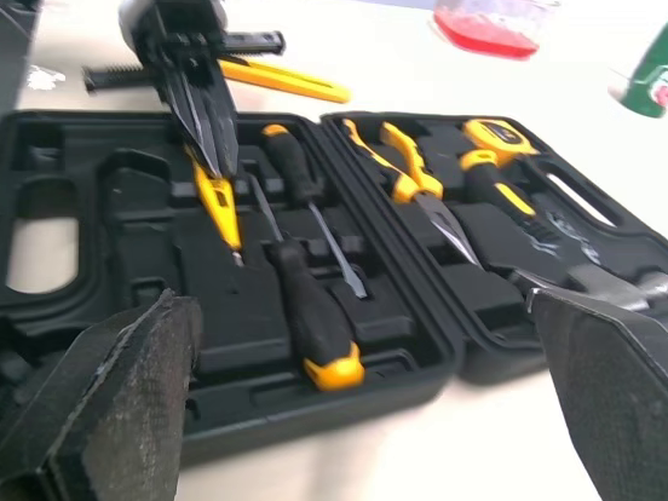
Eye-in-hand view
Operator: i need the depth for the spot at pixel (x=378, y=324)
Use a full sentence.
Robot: The distance from the camera to the spot at pixel (x=378, y=324) is 21.9 cm.
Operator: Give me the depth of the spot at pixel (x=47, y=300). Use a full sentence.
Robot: From the viewpoint of this photo, the spot at pixel (x=47, y=300) is 18.8 cm away.
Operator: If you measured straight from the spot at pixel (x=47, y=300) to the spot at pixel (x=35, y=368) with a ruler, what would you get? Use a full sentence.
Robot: The estimated distance from the spot at pixel (x=35, y=368) to the spot at pixel (x=47, y=300) is 2.6 cm.
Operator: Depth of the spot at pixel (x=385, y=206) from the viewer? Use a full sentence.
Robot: The spot at pixel (x=385, y=206) sits 27.9 cm from the camera.
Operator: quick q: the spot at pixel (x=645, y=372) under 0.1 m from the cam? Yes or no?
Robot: yes
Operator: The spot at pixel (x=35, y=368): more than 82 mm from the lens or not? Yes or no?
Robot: yes
